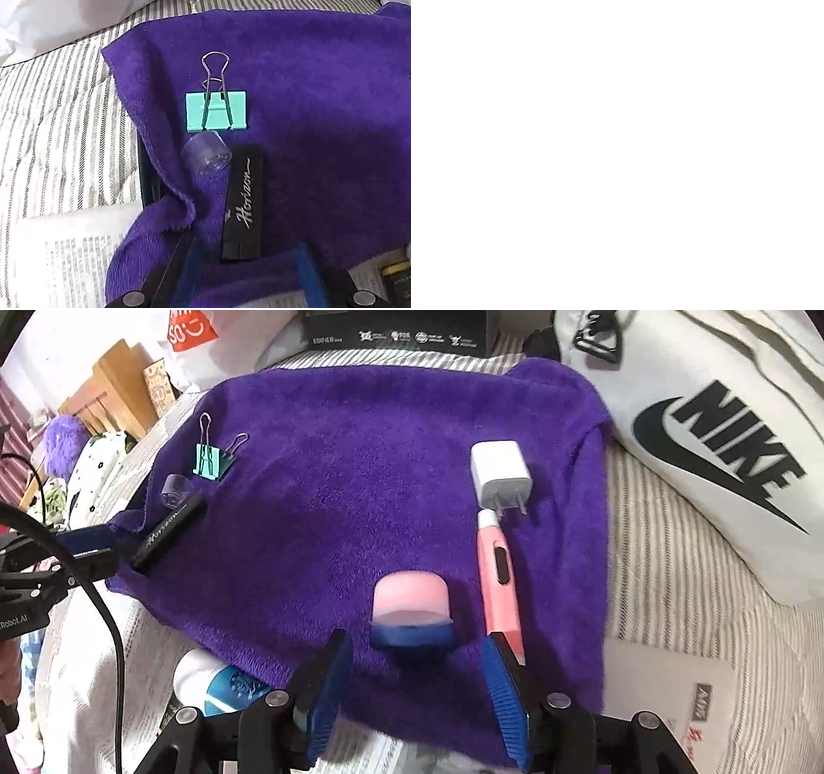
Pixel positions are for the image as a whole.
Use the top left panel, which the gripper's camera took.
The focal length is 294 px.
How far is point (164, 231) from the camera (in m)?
0.138
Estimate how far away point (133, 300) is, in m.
0.075
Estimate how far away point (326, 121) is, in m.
0.221
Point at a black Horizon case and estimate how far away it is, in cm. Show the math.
Pixel: (244, 202)
Endpoints: (225, 203), (261, 205)
Size in pixels = sqrt((261 - 225)^2 + (205 - 203)^2) = 36 px
True size ≈ 2.1 cm
Depth = focal length * true size / size in pixels = 294 * 2.1 / 36 = 17.1 cm
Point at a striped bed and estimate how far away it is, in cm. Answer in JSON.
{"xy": [52, 133], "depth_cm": 19.8}
